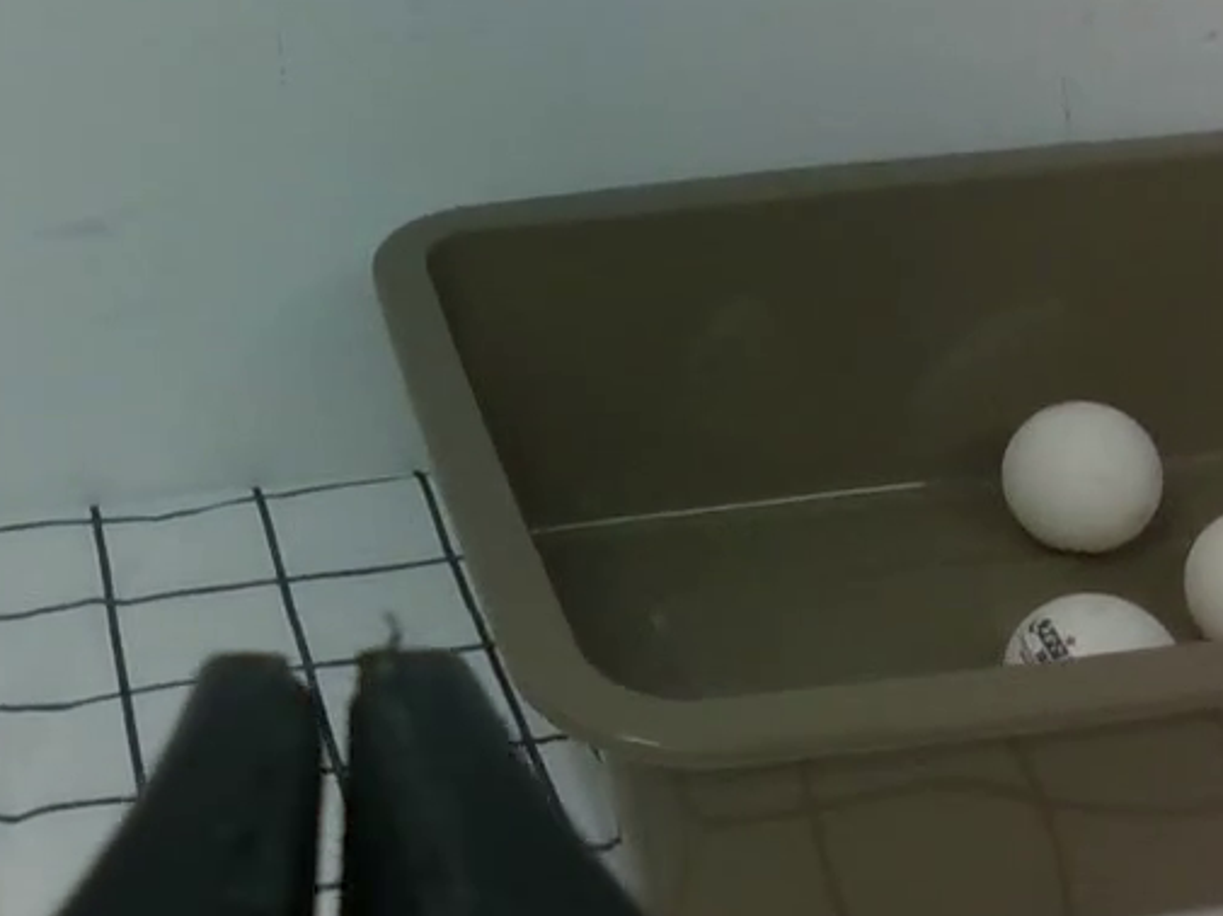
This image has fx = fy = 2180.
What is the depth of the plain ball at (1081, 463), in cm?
58.9
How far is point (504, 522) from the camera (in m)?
0.471
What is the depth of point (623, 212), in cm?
59.1
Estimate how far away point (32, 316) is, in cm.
61.0
